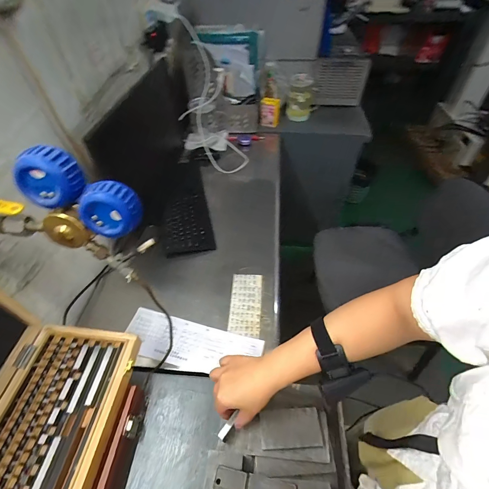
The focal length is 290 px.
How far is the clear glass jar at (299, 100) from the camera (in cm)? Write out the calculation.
Opposite edges: (303, 73), (296, 122)
True size: about 22.5 cm
Size in the image = sqrt((303 - 296)^2 + (122 - 73)^2) = 49 px
Distance from the camera = focal length * true size / size in the image = 290 * 22.5 / 49 = 133.2 cm
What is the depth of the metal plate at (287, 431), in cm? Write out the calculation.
Opposite edges: (260, 430), (321, 427)
True size: about 9.3 cm
Size in the image = sqrt((321 - 260)^2 + (430 - 427)^2) = 61 px
Distance from the camera = focal length * true size / size in the image = 290 * 9.3 / 61 = 44.2 cm
